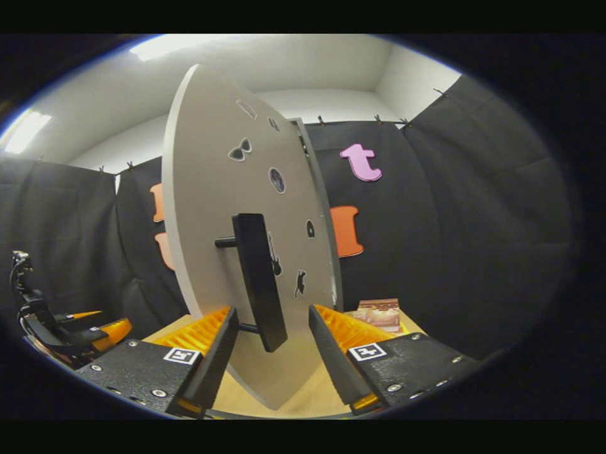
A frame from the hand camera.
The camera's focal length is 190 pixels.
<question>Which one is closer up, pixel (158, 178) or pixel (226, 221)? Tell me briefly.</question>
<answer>Pixel (226, 221), I think.</answer>
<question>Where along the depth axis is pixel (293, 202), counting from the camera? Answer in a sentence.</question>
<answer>That's 305mm.</answer>
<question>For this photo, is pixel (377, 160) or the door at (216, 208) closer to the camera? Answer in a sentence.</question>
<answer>It's the door at (216, 208).</answer>
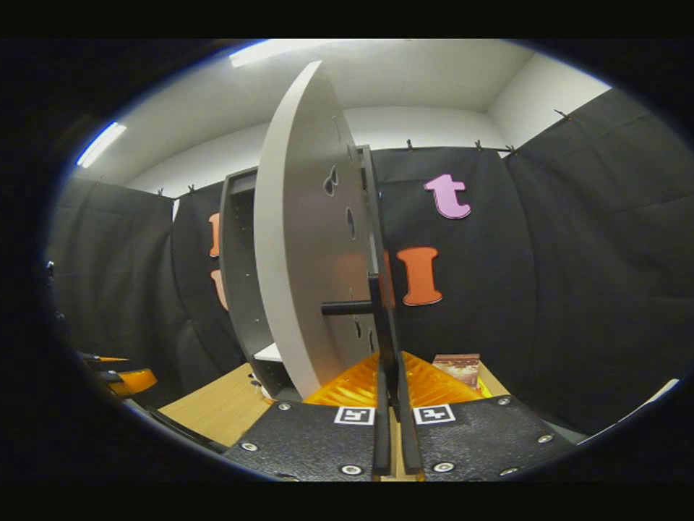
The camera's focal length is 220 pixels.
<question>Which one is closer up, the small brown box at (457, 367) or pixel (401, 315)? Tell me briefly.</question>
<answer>The small brown box at (457, 367), I think.</answer>
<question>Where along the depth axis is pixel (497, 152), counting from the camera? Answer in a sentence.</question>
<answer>That's 745mm.</answer>
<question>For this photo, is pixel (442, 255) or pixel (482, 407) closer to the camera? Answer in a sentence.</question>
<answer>It's pixel (482, 407).</answer>
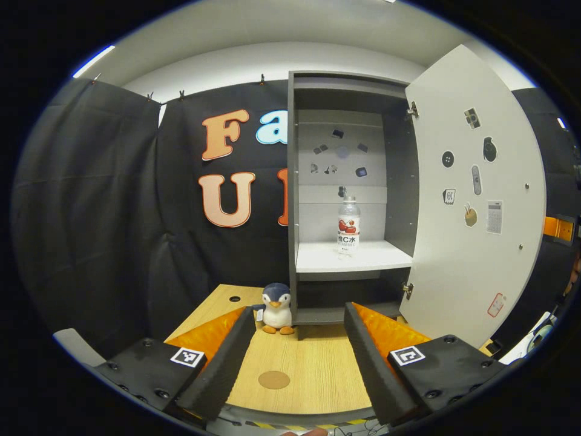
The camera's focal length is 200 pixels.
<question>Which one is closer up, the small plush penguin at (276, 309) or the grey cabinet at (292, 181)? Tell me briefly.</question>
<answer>The grey cabinet, I think.</answer>
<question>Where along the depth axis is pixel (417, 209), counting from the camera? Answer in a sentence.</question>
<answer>That's 498mm.</answer>
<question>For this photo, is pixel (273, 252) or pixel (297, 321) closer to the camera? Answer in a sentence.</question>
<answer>It's pixel (297, 321).</answer>
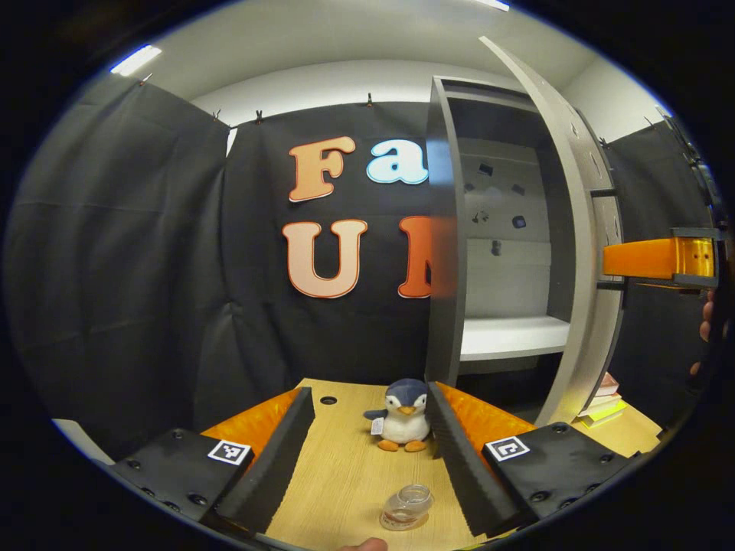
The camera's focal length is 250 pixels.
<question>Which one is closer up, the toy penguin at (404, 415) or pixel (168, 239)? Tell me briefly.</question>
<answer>The toy penguin at (404, 415), I think.</answer>
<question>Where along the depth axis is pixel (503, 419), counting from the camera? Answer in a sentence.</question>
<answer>That's 86mm.</answer>
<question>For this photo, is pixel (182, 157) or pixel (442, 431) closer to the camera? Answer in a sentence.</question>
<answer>It's pixel (442, 431).</answer>
